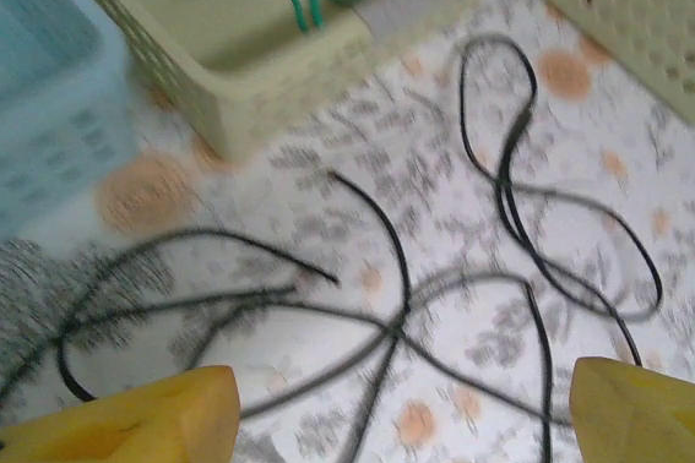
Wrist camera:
If the photo were mistakenly rotated 180 degrees and then flipped top-to-bottom, which side of centre would the blue basket seen at 52,93 be on, right or left?
Right.

Suppose the yellow basket seen at 228,54 gets flicked horizontally so it crosses the whole picture before leaving. Does it go left or right?
Right.

